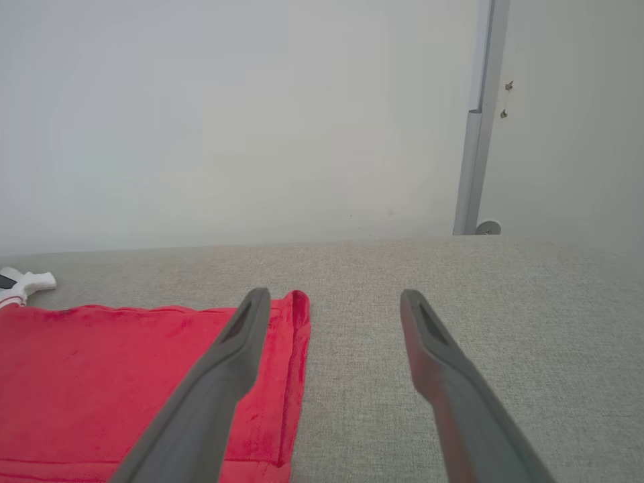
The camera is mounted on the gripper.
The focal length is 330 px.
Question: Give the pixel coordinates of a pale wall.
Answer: (170, 133)

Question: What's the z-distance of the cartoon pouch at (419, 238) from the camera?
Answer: Cartoon pouch not found

